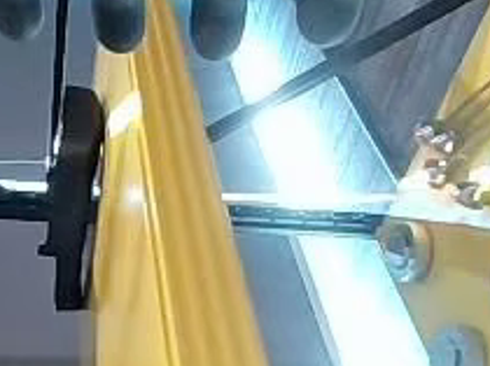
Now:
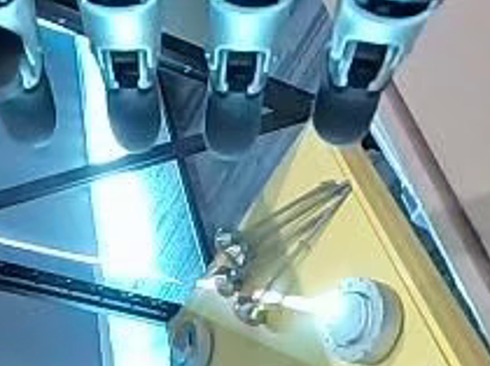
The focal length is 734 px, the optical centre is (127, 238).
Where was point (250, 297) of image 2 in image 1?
[468, 181]
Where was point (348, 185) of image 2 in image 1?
out of view
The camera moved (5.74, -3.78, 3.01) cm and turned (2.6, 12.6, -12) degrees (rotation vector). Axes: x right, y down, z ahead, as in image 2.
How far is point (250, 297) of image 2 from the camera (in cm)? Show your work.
Match in image 1: (468, 181)
Lens distortion: small
Corrected for the turn = (468, 181) rotated by (-2.6, -12.6, 12) degrees = (289, 268)
Shift in x = 289 − 250 = 39 px
Pixels from centre = 289 − 127 = 162 px
Depth = (focal length × move right − pixels from centre × move ahead) / shift = (734 × 5.74 − 162 × 3.01) / 39 = (4213.16 − 487.62) / 39 = 3725.54 / 39 = 95.5 cm
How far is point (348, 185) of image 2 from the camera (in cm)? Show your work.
Match in image 1: out of view, so can't triangulate
Estimated depth ≈ 83.4 cm
